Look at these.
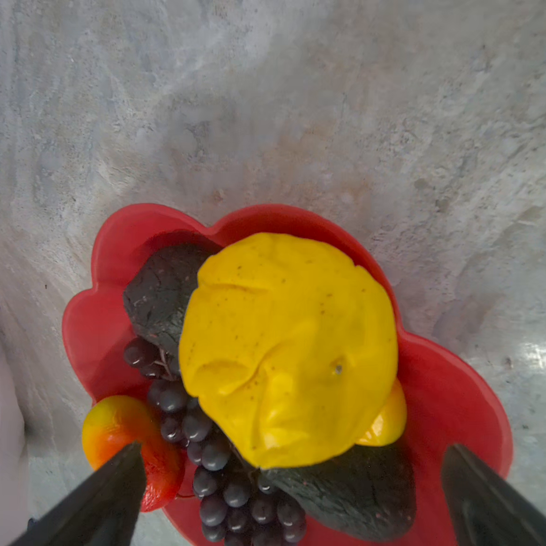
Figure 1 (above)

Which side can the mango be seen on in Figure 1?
left
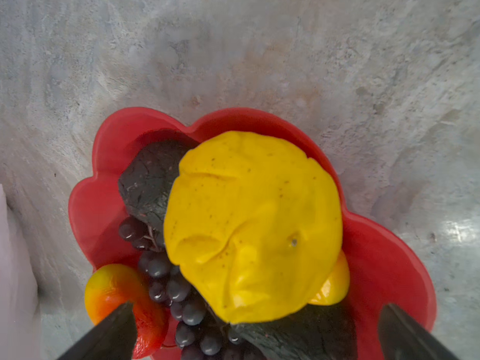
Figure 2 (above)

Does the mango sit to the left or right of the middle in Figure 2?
left
